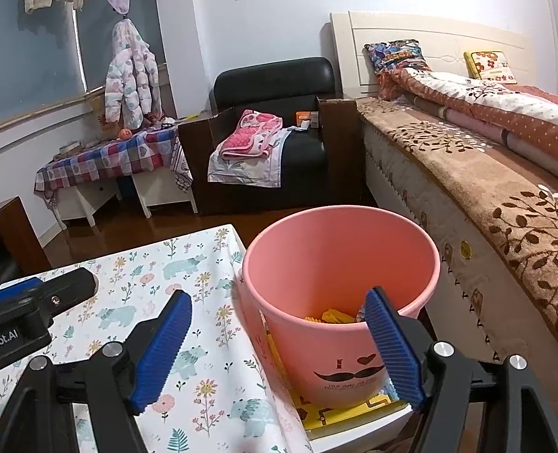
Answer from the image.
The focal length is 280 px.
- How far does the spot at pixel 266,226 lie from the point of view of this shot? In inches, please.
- 55.3 in
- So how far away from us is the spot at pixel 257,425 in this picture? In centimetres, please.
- 18.0 cm
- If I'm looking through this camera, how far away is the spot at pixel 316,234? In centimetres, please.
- 40.7 cm
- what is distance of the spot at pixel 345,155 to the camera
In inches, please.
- 52.4 in
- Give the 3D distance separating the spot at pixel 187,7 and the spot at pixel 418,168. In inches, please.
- 74.3 in
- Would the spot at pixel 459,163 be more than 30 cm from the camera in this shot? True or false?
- true
